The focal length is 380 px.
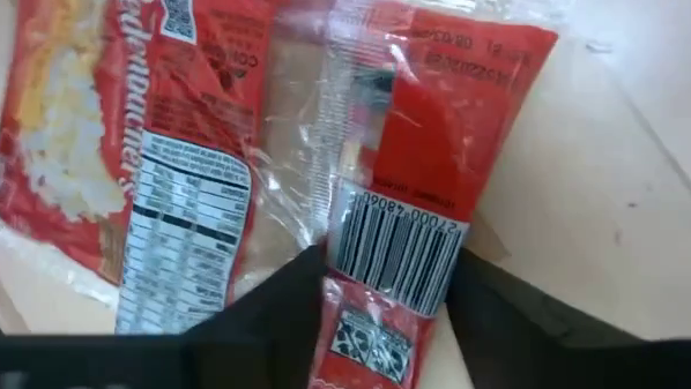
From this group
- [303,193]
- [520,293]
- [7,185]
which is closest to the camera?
[520,293]

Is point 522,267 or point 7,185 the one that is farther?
point 7,185

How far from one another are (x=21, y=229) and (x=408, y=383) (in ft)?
0.47

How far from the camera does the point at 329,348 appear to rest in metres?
0.09

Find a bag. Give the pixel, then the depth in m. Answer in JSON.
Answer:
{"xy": [149, 149], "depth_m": 0.111}

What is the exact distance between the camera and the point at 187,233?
0.11 meters

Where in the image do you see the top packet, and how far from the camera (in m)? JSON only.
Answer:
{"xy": [409, 185], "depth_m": 0.084}

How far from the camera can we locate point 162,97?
0.11 meters

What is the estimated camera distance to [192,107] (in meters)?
0.10

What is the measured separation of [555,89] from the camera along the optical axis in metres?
0.08

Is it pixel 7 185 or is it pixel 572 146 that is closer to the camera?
pixel 572 146

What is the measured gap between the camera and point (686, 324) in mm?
79

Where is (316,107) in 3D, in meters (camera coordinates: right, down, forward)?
(-0.007, -0.022, 0.094)

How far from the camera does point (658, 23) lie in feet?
0.24

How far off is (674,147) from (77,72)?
0.16 meters

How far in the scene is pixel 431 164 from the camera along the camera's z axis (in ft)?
0.27

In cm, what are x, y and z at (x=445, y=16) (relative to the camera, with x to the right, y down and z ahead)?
(2.1, -3.8, 8.0)

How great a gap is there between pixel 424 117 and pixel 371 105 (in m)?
0.01

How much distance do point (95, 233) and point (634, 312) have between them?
0.15 m
